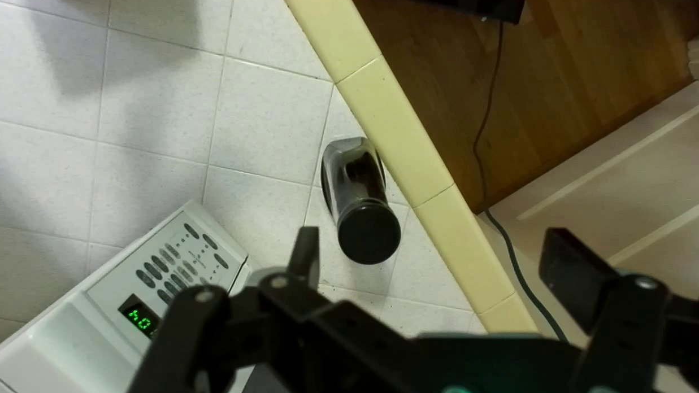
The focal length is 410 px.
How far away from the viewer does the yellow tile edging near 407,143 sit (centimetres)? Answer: 42.9 cm
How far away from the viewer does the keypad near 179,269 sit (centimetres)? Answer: 30.7 cm
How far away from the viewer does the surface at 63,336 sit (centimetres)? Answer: 19.2 cm
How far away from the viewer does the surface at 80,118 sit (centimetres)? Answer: 40.6 cm
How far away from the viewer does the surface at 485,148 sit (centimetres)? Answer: 131.6 cm
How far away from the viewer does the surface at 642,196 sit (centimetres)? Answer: 100.8 cm
